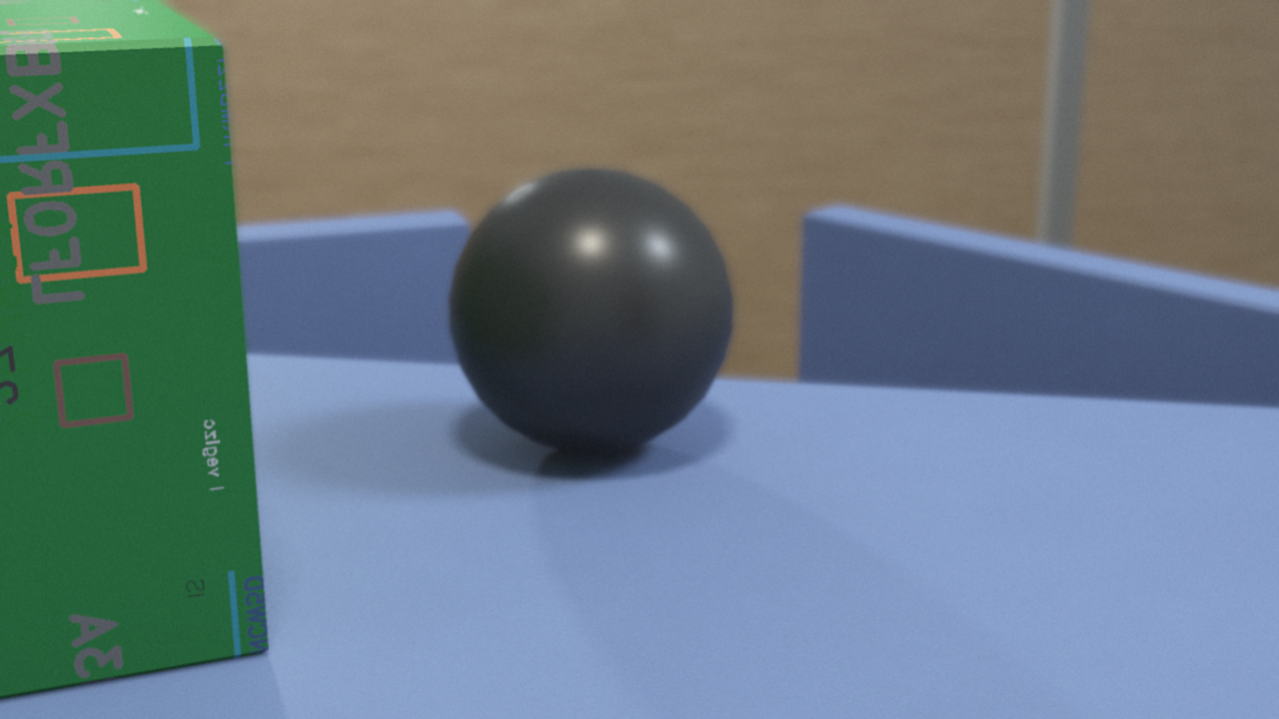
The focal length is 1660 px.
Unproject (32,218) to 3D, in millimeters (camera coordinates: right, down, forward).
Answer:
(-61, -14, 167)

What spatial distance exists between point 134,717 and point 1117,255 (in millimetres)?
4569

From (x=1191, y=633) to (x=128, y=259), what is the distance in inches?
4.98

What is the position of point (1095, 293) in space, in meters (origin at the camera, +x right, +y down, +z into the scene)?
(0.099, -0.014, 0.362)

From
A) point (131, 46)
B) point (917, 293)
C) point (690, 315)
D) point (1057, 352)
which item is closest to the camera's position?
point (131, 46)

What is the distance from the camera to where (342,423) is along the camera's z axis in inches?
10.48

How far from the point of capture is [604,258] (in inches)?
9.04

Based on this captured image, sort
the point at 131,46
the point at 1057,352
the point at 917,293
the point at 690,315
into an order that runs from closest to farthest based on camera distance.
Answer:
the point at 131,46
the point at 690,315
the point at 1057,352
the point at 917,293

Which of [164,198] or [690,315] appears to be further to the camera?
[690,315]

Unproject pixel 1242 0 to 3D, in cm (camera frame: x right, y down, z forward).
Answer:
(158.3, -94.3, 437.0)

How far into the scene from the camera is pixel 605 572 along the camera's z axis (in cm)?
21.1

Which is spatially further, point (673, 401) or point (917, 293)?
point (917, 293)

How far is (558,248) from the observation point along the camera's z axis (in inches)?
9.08

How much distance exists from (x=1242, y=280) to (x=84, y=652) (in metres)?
4.754

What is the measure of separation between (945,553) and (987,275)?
0.579ft

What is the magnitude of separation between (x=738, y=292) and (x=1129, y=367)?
405.0 cm

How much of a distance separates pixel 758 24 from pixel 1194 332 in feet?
12.970

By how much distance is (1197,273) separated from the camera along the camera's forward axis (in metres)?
4.577

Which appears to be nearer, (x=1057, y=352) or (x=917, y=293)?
(x=1057, y=352)

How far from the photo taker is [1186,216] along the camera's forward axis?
452.4cm

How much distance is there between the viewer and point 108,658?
182 millimetres

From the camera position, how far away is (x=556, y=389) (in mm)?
233

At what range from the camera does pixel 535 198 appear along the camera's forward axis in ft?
0.779
